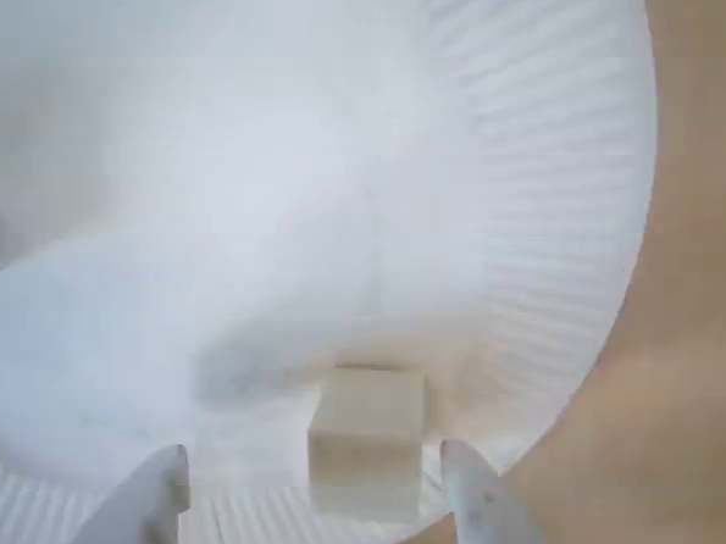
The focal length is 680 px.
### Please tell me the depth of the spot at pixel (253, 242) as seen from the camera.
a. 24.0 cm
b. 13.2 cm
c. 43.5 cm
b

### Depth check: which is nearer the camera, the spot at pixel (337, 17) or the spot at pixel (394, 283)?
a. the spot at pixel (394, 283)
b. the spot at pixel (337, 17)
b

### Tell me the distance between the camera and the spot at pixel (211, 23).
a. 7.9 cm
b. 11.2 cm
b

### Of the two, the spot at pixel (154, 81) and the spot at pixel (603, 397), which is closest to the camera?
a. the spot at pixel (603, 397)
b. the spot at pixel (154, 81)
b

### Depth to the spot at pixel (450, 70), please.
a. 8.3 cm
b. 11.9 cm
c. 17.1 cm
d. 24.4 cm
b

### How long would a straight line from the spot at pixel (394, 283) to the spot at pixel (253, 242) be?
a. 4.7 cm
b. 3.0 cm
b

